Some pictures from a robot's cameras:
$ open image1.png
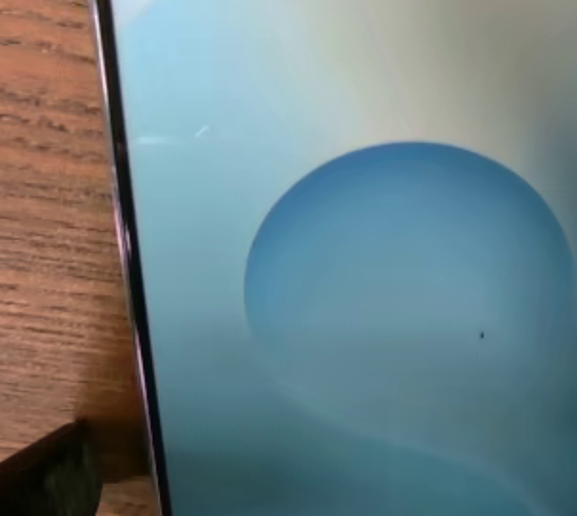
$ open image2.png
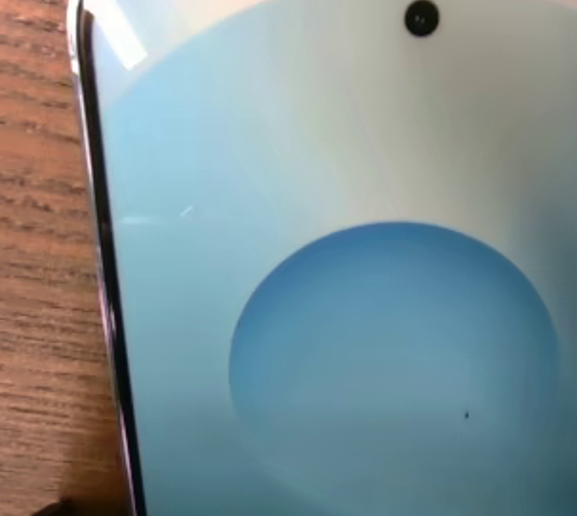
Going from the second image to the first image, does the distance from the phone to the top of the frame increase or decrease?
Decrease.

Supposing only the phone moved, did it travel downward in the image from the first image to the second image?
Yes.

